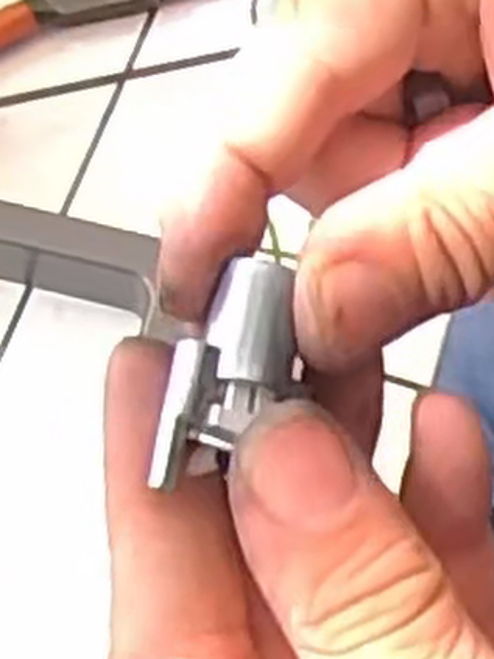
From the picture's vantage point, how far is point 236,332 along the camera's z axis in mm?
168

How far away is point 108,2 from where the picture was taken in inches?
13.21

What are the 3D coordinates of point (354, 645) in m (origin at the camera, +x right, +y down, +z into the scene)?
(0.013, 0.037, 0.150)

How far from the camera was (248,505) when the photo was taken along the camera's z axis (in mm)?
157

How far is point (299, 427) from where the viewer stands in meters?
0.16

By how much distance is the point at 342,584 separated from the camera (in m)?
0.15

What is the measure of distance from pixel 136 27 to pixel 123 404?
0.662ft

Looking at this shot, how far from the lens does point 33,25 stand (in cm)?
33.7

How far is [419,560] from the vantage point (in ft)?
0.51

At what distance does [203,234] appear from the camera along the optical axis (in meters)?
0.17

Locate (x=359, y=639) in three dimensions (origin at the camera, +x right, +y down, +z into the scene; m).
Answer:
(0.013, 0.037, 0.150)

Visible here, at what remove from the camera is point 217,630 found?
15.9cm

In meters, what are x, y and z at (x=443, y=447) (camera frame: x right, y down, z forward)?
(0.028, 0.016, 0.175)
